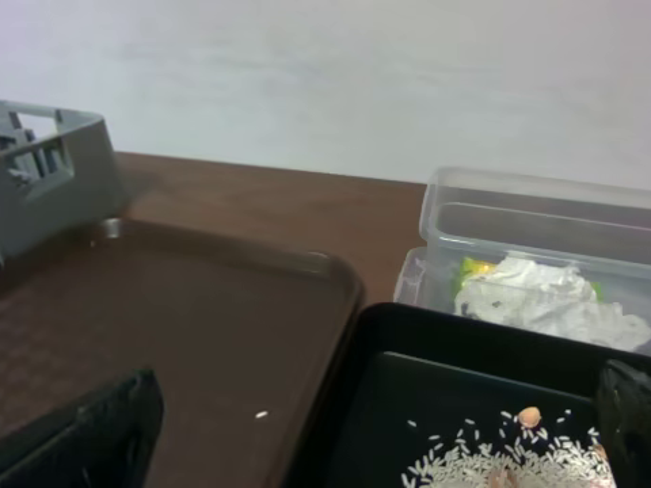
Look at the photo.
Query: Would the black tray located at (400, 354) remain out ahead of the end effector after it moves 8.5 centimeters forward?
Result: yes
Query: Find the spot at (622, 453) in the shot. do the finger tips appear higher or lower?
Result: higher
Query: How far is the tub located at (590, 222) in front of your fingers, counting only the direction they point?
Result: 286 millimeters
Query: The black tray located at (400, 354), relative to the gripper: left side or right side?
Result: right
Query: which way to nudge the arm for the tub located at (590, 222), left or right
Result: right
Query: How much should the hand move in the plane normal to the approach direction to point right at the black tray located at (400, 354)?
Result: right by 23 millimeters and down by 144 millimeters
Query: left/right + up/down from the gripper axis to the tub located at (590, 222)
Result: right by 192 millimeters and down by 73 millimeters
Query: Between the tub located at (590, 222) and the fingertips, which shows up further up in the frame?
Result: the tub located at (590, 222)
